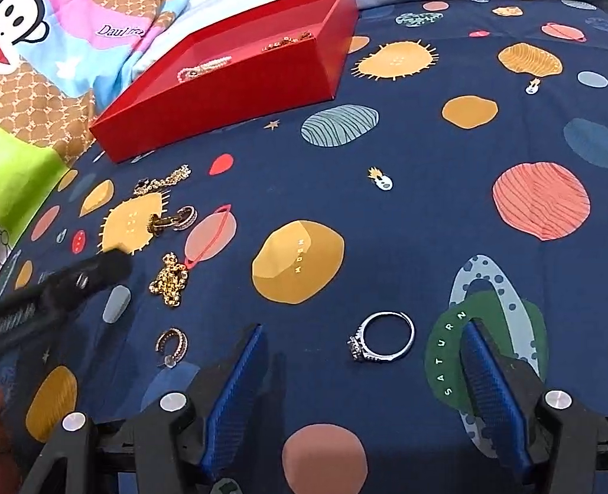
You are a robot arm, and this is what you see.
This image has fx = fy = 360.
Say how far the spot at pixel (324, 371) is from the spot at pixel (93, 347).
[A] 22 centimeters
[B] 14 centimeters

[B] 14 centimeters

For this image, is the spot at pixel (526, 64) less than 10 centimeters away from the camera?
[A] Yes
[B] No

[B] No

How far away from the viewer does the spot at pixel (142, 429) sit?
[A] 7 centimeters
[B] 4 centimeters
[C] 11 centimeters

[A] 7 centimeters

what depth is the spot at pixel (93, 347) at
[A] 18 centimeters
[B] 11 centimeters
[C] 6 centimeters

[A] 18 centimeters

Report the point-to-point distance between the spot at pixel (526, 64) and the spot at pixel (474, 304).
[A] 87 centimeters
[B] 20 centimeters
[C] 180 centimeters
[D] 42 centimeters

[B] 20 centimeters

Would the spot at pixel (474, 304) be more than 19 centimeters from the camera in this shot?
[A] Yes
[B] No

[B] No

